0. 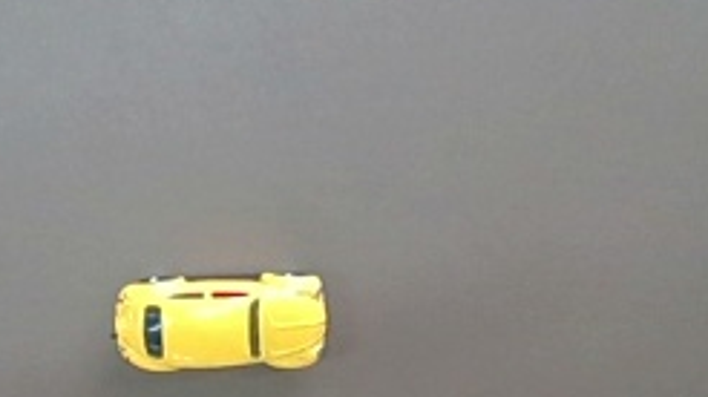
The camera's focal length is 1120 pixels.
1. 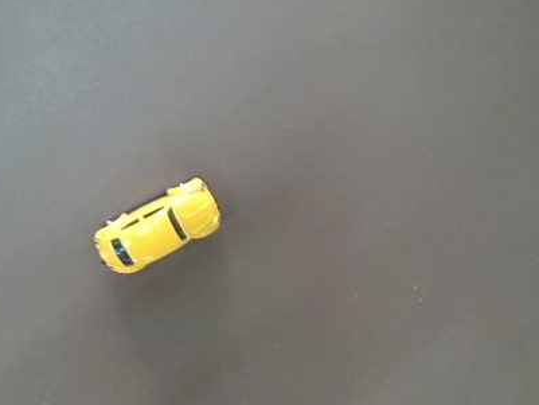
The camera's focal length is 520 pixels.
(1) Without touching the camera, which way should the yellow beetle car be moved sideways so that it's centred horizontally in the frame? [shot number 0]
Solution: Right
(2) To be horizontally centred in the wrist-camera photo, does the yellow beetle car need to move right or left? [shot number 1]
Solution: Right
